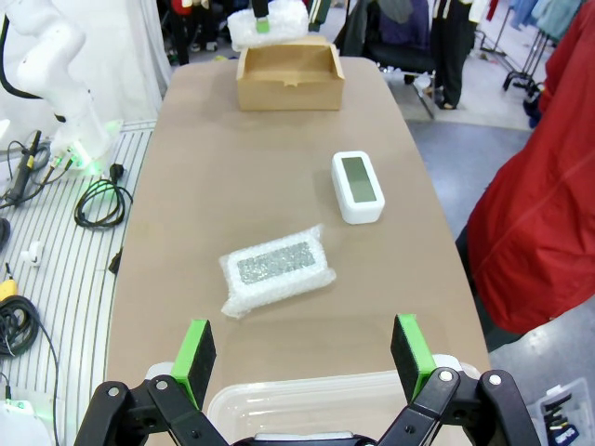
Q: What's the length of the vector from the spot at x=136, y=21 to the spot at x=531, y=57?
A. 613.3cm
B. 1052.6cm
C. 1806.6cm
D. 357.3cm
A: D
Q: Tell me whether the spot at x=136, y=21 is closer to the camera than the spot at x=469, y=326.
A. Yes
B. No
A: B
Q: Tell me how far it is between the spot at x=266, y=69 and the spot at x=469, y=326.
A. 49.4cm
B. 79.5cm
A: B
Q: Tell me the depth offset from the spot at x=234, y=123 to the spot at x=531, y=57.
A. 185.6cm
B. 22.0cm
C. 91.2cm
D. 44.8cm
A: A
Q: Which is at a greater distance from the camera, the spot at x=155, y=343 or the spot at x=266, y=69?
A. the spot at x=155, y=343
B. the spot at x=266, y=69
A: B
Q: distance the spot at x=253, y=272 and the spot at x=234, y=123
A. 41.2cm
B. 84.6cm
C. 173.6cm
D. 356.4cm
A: A
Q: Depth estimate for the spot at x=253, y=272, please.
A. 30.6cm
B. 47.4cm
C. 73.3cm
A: B
